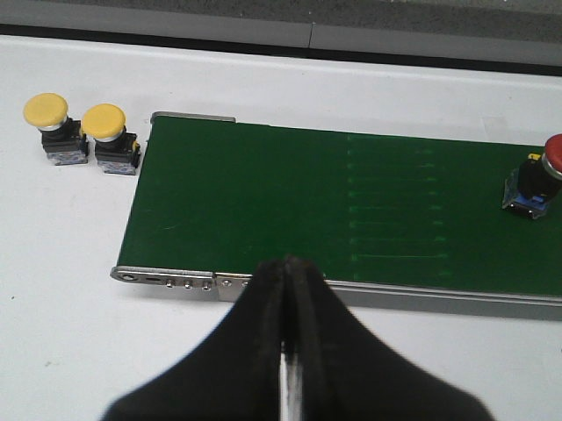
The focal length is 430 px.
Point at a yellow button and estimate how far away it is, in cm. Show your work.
Position in the image: (46, 110)
Edges: (24, 110), (67, 110)
Apparent size = 67 - 24 = 43 px
True size: about 3.7 cm
Depth = focal length * true size / apparent size = 430 * 3.7 / 43 = 37.0 cm
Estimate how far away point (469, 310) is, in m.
0.42
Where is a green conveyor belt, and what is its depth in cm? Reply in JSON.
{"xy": [383, 210], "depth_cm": 38.2}
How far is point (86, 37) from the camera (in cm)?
54.3
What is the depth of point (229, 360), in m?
0.07
